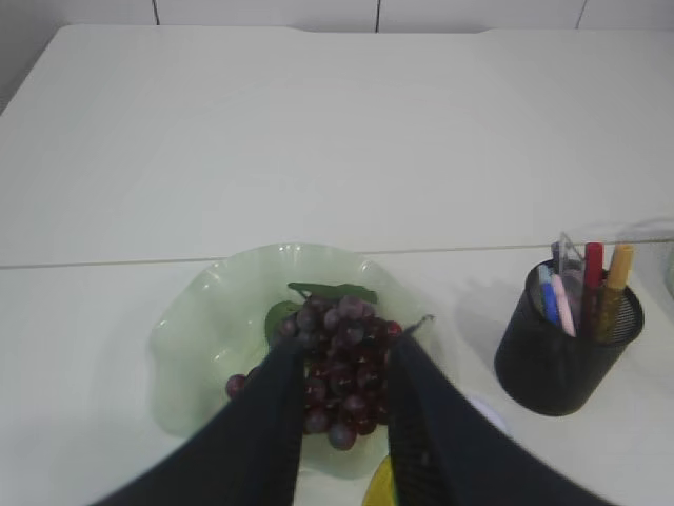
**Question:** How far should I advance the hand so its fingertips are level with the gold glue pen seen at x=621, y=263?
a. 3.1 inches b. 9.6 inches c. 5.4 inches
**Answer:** b

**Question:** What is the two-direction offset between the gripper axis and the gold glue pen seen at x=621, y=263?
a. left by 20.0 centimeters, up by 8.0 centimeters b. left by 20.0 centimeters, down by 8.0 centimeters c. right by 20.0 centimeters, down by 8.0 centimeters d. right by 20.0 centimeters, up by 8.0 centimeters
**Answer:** c

